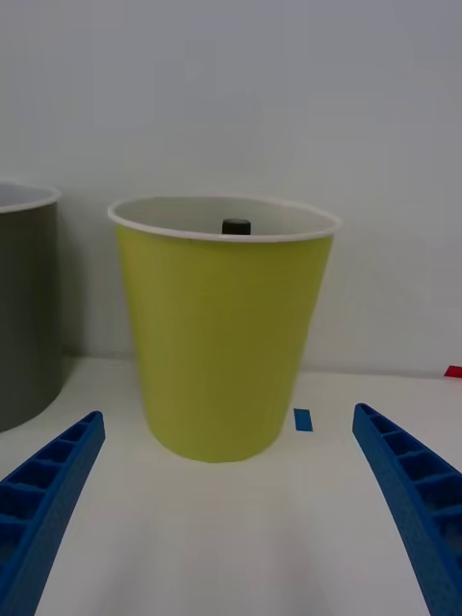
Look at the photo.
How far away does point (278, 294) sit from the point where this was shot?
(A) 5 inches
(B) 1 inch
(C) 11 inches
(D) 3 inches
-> (C) 11 inches
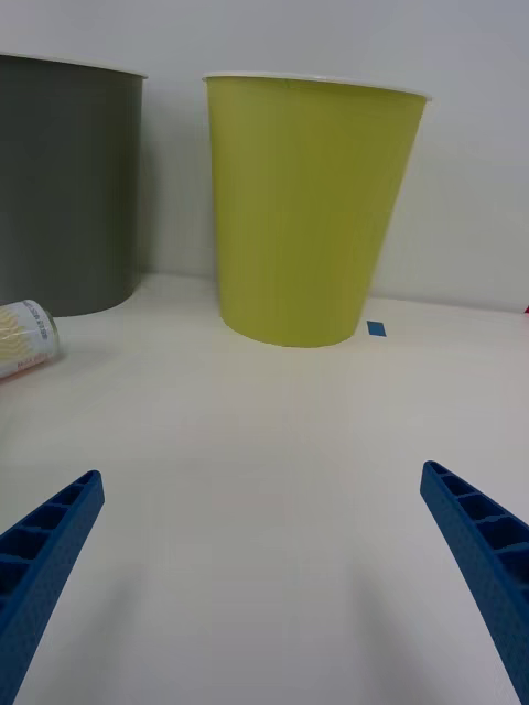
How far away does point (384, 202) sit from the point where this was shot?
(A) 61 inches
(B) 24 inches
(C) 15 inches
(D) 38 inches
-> (C) 15 inches
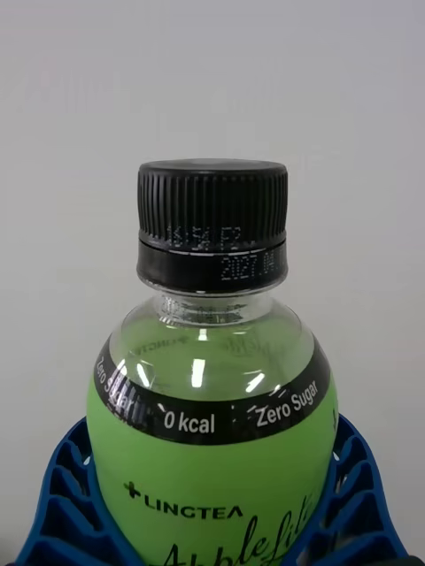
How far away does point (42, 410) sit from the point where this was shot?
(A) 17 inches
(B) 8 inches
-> (B) 8 inches
